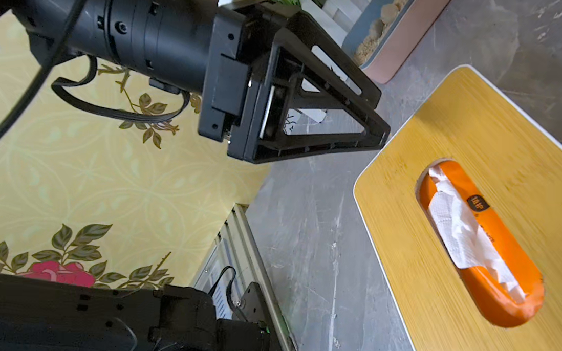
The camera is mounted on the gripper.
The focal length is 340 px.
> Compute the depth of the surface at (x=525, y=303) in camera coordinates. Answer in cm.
14.3 centimetres
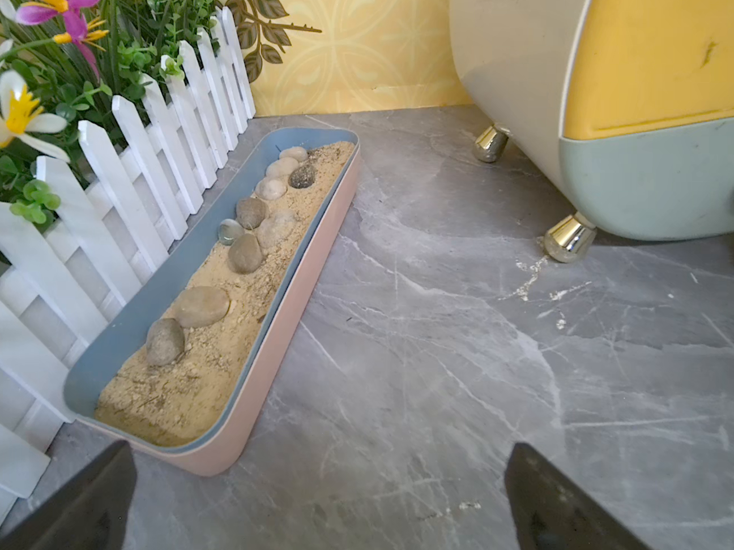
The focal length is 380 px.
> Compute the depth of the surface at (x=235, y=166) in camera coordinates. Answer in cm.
38.8 centimetres
